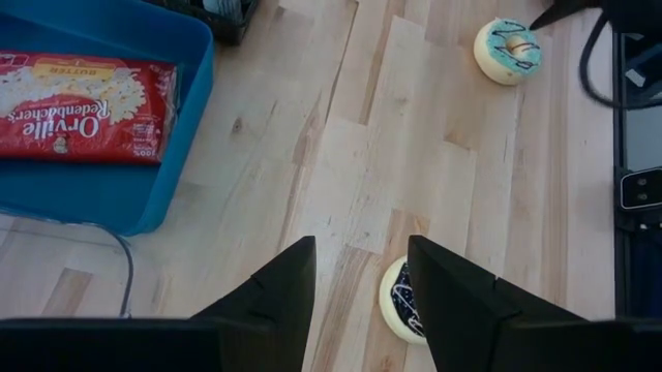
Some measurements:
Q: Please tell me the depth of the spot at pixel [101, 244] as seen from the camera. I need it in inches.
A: 11.1 inches
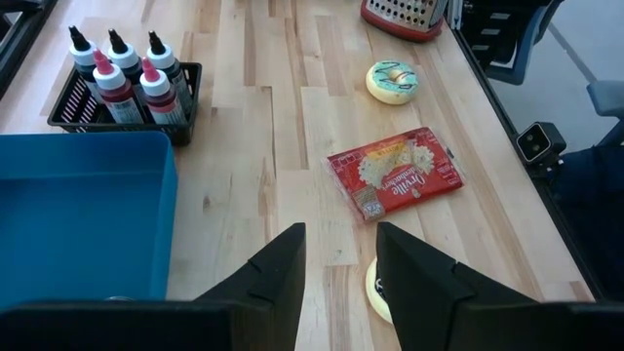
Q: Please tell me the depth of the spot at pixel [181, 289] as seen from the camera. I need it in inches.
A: 12.7 inches
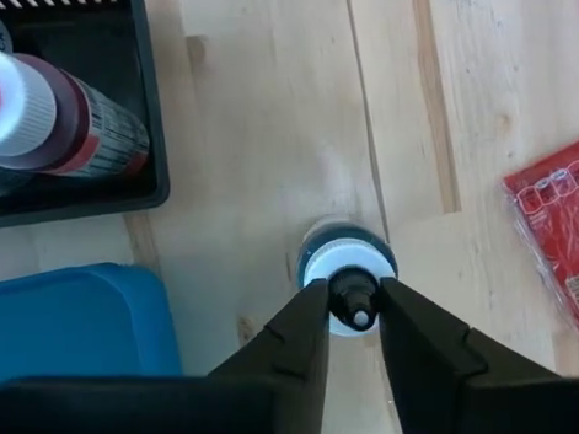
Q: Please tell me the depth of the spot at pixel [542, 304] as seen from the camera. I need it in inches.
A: 8.6 inches
